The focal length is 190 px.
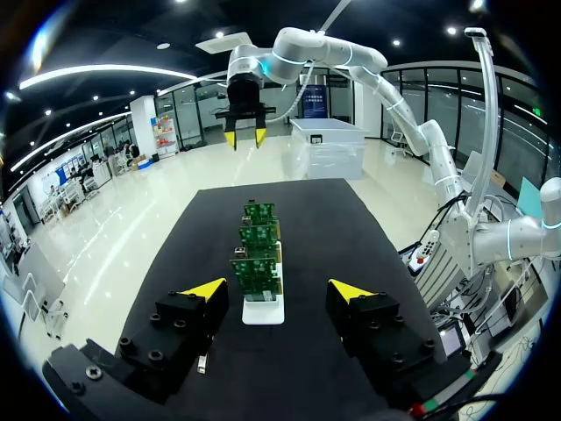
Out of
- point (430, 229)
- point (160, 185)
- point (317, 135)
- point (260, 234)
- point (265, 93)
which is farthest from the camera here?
point (265, 93)

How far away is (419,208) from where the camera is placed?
1.974 metres

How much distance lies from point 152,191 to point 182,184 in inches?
28.76

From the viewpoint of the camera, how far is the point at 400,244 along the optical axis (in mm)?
1508

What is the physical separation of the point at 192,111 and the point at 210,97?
2.440 ft

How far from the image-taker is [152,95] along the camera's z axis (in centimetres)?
418.8

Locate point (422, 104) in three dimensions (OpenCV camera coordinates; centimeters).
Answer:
(352.6, -274.1, 303.2)

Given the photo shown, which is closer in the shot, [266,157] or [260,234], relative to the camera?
[260,234]

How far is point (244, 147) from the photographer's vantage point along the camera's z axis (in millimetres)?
4635

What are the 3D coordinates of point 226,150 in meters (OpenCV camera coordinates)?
(-1.515, -1.712, 4.660)

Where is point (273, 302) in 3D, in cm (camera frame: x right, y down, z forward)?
(-1.7, 17.6, 33.6)

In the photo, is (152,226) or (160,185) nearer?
(152,226)

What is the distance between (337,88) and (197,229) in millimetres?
5811

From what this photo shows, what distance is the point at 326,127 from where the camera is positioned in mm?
2362

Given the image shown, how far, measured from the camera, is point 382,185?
8.360 feet

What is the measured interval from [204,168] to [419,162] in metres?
5.080

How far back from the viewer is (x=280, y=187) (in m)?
0.789

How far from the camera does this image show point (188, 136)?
501.9cm

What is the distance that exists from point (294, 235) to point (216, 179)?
277.0cm

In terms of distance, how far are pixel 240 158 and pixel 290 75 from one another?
369.5cm

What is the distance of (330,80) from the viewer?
433.6cm

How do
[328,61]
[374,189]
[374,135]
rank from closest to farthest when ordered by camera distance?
[328,61] → [374,189] → [374,135]

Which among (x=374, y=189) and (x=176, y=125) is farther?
(x=176, y=125)
